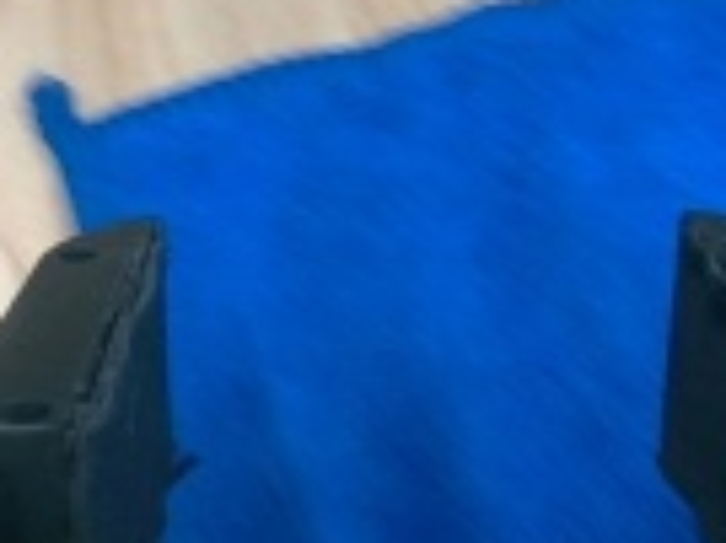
Guess how far point (x=486, y=352) is from the lens.
=> 14.1 cm
Could you estimate how far point (x=126, y=206) is from the camera?
=> 14.4 cm
What's the distance from my viewpoint to point (x=691, y=8)?
=> 17.1 cm
For the log: distance between point (x=94, y=51) and point (x=352, y=405)?
=> 6.0 cm
So which is further, point (x=513, y=110) or point (x=217, y=384)?
=> Point (x=513, y=110)
Quick one: depth of point (x=94, y=51)?
=> 15.5 cm
